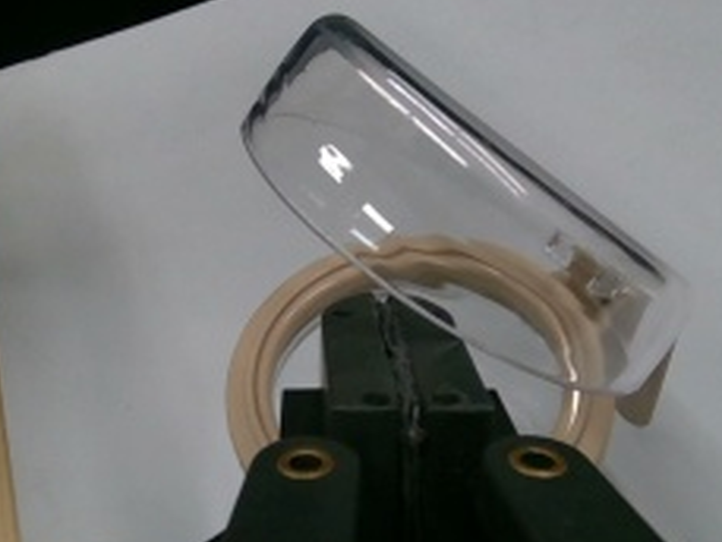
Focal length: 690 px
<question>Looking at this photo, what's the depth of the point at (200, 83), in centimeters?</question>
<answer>about 40.3 centimeters</answer>
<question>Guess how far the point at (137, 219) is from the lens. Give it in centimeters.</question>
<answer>about 32.6 centimeters</answer>
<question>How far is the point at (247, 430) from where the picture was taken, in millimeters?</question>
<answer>about 124 millimeters</answer>
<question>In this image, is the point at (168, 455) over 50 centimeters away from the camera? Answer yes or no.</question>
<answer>no</answer>
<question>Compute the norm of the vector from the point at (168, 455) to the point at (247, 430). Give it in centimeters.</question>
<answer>about 12.9 centimeters</answer>
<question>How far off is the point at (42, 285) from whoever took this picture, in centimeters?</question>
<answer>about 30.1 centimeters</answer>
